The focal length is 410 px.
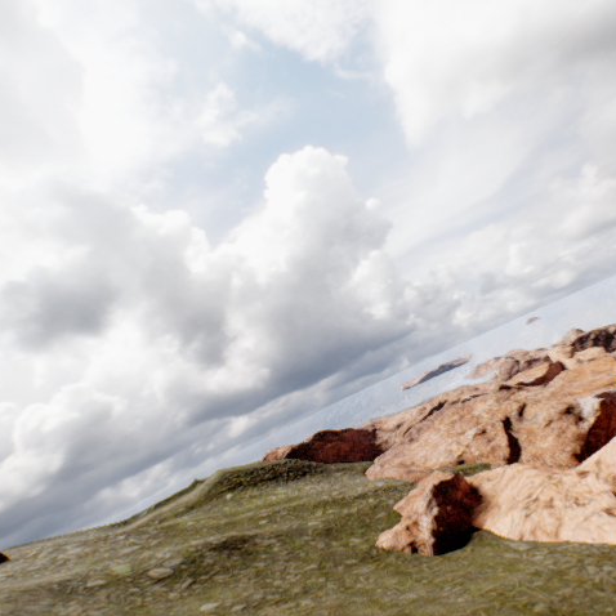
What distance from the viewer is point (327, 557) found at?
85.8 feet

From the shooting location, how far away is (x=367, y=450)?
78.6 meters

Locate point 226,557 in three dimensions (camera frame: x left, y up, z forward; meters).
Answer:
(5.10, -16.21, 26.93)

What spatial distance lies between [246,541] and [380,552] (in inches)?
378

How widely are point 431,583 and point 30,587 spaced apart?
20.6m

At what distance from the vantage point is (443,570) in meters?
20.9

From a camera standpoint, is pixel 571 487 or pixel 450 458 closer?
pixel 571 487

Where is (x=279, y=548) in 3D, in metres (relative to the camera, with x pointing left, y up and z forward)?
(1.82, -16.60, 28.30)

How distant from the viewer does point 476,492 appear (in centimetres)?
3445

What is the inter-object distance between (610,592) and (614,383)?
42289mm

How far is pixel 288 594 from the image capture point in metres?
21.2

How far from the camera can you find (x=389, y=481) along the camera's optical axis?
45609 millimetres

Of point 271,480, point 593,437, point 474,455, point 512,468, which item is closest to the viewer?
point 512,468

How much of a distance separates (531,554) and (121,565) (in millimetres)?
24040

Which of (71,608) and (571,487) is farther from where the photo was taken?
(571,487)

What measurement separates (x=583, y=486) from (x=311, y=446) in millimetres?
57317

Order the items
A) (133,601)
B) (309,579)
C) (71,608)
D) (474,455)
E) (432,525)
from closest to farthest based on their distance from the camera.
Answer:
(71,608)
(133,601)
(309,579)
(432,525)
(474,455)

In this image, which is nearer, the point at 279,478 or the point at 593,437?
the point at 593,437

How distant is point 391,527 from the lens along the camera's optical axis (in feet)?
100

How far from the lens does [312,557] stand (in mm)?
26444

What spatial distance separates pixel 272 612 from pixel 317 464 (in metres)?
46.5

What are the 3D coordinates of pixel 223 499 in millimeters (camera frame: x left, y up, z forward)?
(10955, -25985, 56174)

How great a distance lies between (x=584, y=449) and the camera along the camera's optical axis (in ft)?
125
